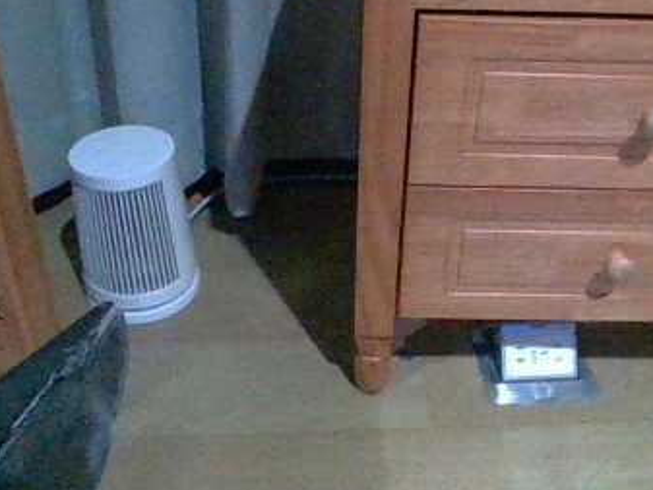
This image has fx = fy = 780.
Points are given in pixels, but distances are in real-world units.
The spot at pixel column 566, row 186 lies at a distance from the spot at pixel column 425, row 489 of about 29.8 cm.
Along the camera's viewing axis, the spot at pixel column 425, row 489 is 71.1 cm out.
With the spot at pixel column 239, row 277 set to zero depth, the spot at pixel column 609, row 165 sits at -32.2 cm.
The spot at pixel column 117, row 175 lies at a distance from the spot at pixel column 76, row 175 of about 4.5 cm.
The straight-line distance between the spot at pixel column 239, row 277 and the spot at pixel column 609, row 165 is 47.8 cm.
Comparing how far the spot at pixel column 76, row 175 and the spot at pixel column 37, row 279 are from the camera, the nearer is the spot at pixel column 37, row 279.
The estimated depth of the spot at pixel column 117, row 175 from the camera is 79.9 cm.
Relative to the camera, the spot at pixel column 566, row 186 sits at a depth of 64.0 cm.
